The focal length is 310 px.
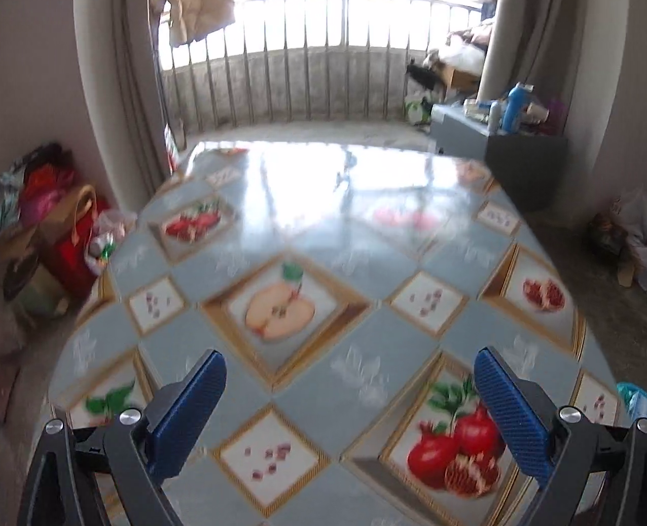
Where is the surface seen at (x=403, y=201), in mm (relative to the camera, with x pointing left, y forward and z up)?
(-113, 430, 89)

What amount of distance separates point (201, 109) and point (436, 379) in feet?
8.425

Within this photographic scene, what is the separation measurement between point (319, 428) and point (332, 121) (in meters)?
2.292

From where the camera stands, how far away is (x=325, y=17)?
170.2 centimetres

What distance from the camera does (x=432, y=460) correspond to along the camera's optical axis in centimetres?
18.2

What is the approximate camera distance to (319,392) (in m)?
0.233

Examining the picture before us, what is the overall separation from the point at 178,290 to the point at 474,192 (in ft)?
1.463

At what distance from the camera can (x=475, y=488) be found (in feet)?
0.522

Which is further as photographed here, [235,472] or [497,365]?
[235,472]

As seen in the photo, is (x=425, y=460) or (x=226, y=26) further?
(x=226, y=26)

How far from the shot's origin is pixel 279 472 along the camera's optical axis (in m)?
0.185

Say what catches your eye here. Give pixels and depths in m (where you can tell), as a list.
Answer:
- table [349,267]: 0.337 m
- basket [646,408]

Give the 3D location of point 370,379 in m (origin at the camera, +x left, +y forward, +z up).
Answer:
(-0.037, 0.238, -0.094)

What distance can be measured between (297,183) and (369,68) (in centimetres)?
201.4

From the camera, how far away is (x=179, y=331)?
28.1 cm

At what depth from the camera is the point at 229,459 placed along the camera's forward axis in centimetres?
19.2

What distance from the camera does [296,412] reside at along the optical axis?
0.221m
